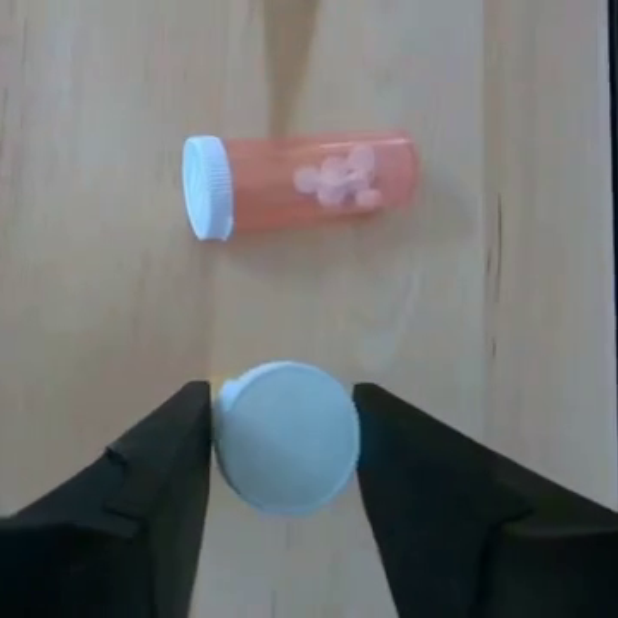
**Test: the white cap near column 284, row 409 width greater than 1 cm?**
Yep

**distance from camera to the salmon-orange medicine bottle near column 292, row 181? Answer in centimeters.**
16 cm

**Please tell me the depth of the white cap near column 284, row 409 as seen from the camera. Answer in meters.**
0.09 m

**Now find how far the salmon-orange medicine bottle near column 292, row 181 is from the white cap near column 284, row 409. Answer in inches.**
4 in

